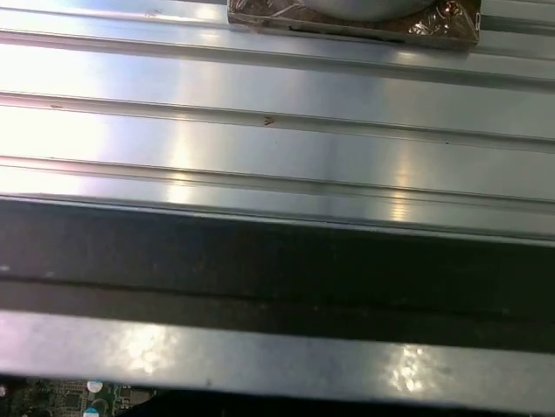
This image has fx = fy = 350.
| depth to point (40,177) | 8 in |
| sensor-to-point (42,51) distance | 9 in |
| point (433,19) depth estimate | 9 in |
| camera-to-point (348,98) distance | 9 in |
| point (42,59) camera range | 9 in |
| measured depth of point (17,129) | 8 in |
| 3D dist point (40,177) to point (42,59) | 3 in |
